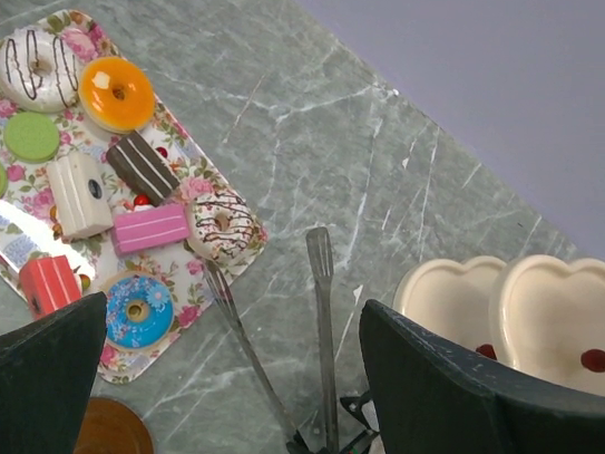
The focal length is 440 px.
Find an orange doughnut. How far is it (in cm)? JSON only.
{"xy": [115, 92], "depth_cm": 40.2}
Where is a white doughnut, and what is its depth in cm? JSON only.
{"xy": [39, 67], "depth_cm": 36.9}
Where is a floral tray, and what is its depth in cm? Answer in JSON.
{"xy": [9, 231], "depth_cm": 36.6}
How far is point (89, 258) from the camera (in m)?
0.39
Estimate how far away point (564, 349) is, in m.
0.46
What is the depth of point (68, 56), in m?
0.38
